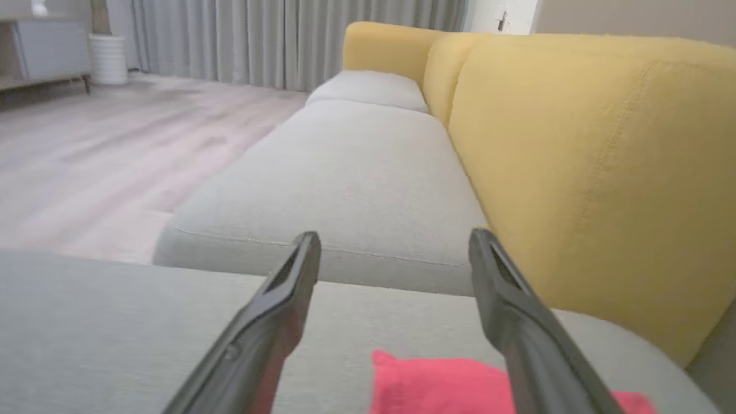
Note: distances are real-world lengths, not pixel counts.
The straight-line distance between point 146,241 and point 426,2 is 115.7 inches.
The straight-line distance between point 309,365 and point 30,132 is 87.3 inches.
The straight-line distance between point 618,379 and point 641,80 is 13.2 inches.
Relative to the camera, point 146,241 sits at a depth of 43.2 inches.
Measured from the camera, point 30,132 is 70.9 inches away.
